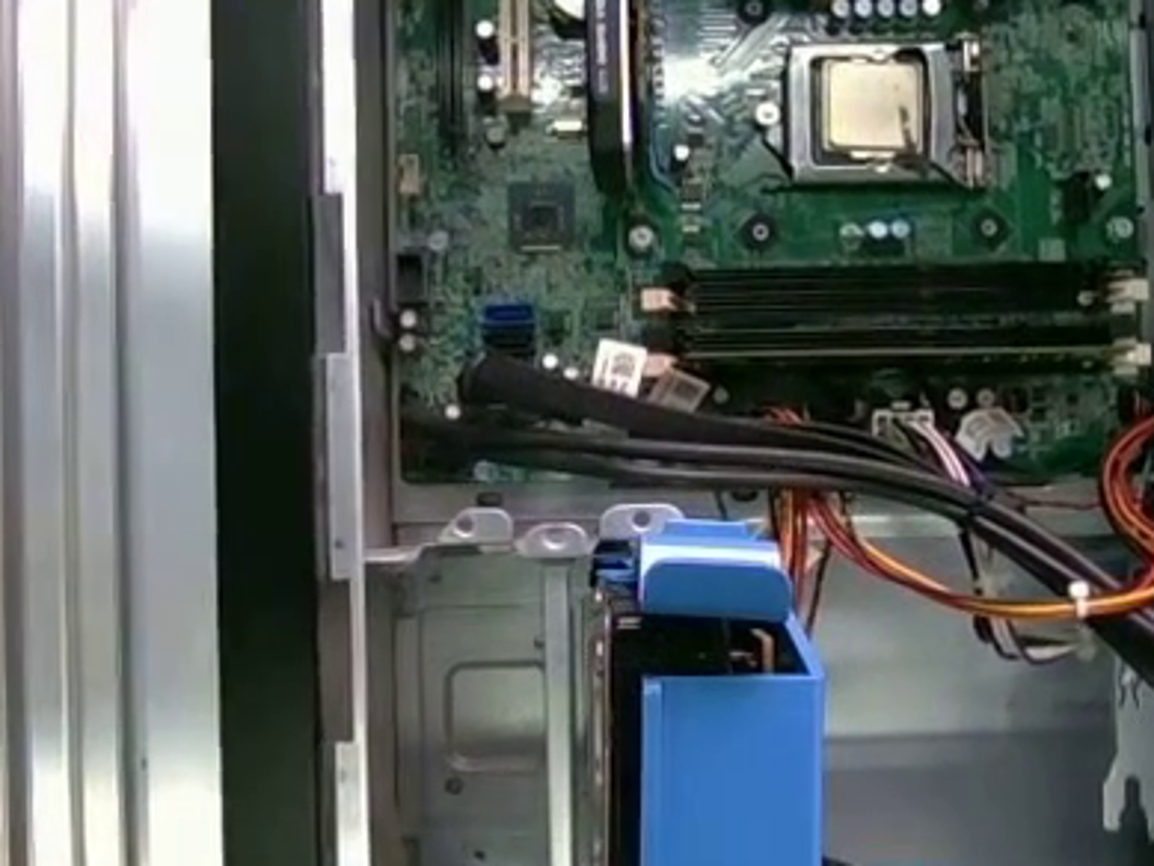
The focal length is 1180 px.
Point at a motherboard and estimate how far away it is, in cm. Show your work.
Pixel: (763, 48)
Edge pixels: (396, 124), (1131, 124)
Size in pixels = 1131 - 396 = 735 px
Real size ≈ 24.2 cm
Depth = focal length × real size / size in pixels = 1180 × 24.2 / 735 = 38.9 cm
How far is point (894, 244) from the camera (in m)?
0.382
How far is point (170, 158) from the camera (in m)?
0.401
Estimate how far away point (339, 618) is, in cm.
22.9
